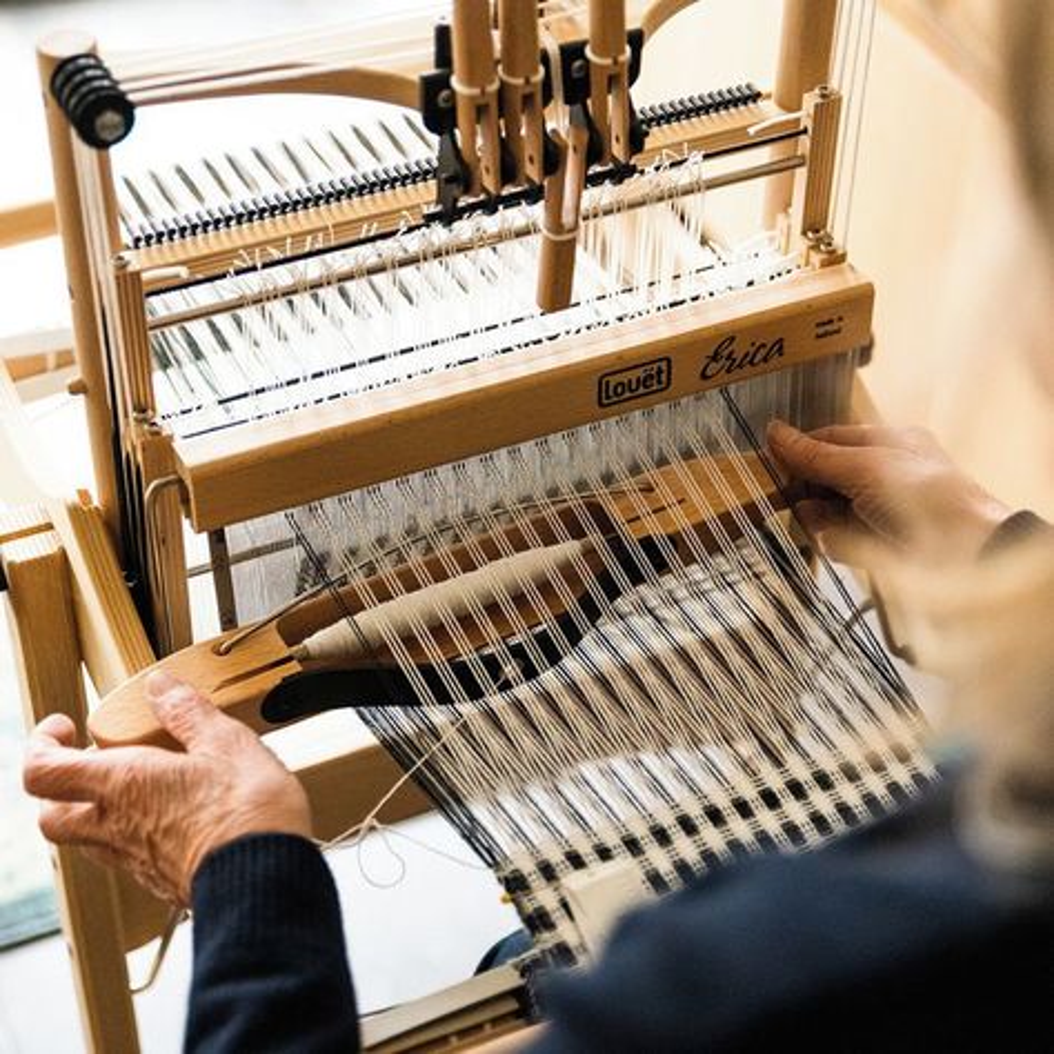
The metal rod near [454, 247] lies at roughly 148cm from the camera.
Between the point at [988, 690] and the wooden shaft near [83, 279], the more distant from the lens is the wooden shaft near [83, 279].
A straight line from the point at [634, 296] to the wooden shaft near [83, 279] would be 30cm long.
